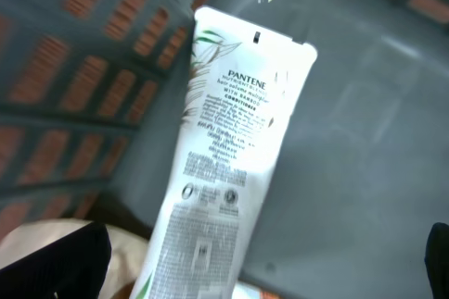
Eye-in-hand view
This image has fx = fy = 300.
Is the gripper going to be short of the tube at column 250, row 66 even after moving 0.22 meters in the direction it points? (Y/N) N
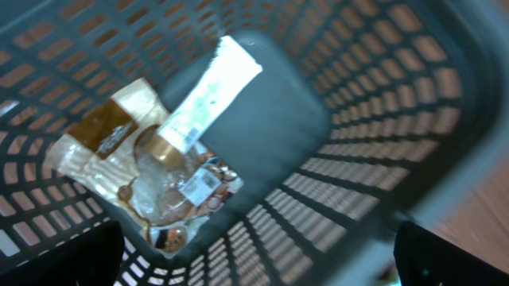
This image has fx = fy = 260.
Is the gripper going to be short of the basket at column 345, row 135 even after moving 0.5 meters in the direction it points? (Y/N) N
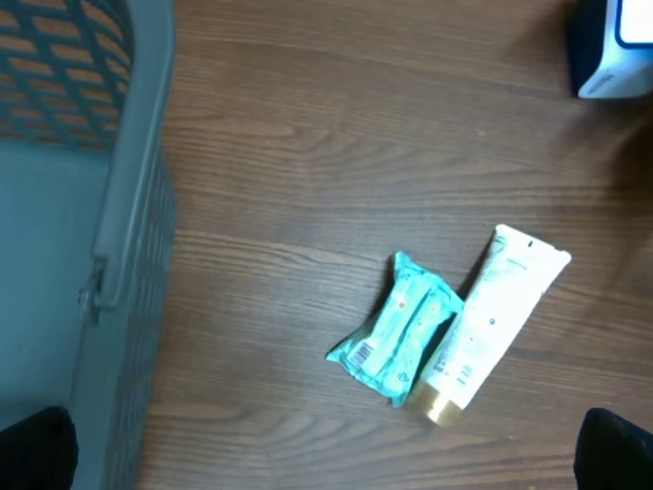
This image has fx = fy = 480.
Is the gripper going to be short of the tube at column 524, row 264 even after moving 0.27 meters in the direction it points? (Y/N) Y
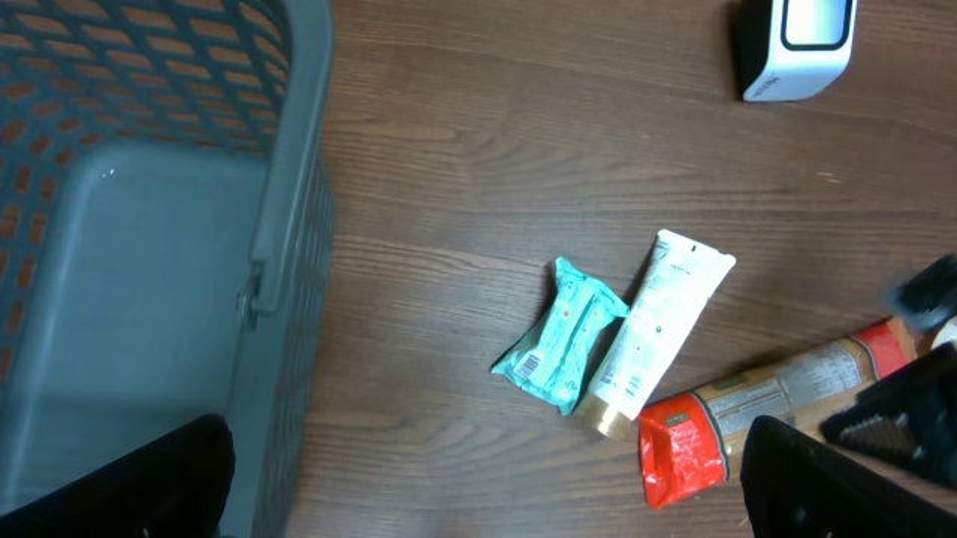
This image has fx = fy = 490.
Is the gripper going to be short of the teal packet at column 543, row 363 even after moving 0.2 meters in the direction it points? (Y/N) Y
